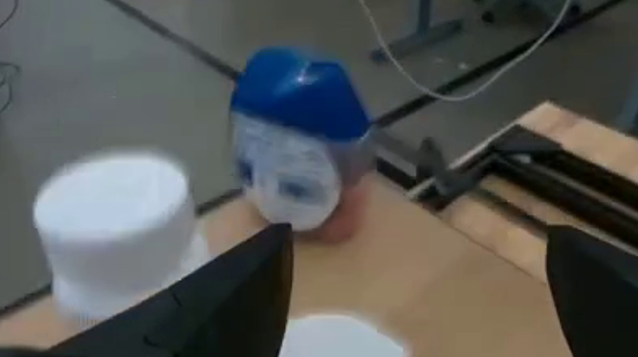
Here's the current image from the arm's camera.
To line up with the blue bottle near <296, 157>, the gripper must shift left.
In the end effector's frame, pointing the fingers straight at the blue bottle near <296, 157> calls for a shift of 4.9 cm left and 2.5 cm down.
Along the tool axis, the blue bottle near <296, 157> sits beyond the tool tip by 13.1 cm.
